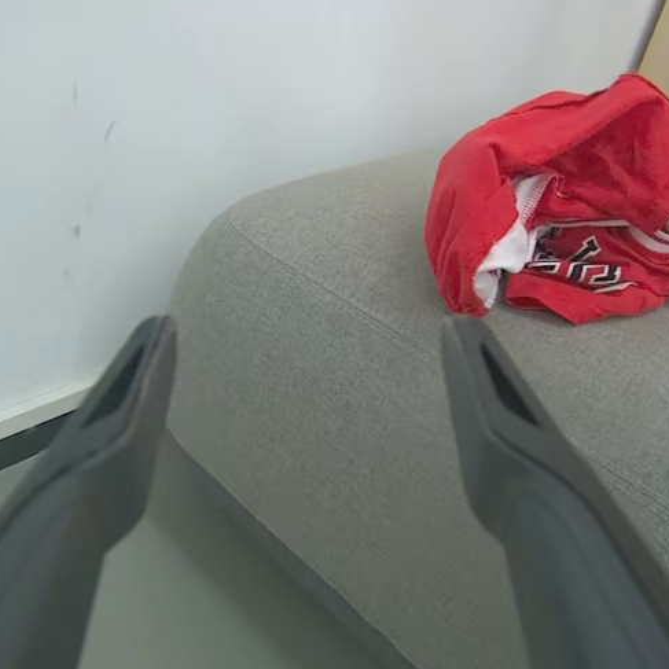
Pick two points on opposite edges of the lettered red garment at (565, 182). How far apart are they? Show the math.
Real size ≈ 16.8 cm
Edge pixels: (544, 95), (598, 318)
Size in the image = sqrt((598 - 544)^2 + (318 - 95)^2) = 229 px
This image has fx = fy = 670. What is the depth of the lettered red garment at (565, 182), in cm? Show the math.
Distance from the camera = focal length * real size / size in the image = 670 * 16.8 / 229 = 49.2 cm
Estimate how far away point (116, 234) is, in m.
0.658
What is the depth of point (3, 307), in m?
0.601
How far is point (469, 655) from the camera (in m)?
0.447
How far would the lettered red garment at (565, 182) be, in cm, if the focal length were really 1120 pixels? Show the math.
Distance from the camera = focal length * real size / size in the image = 1120 * 16.8 / 229 = 82.2 cm
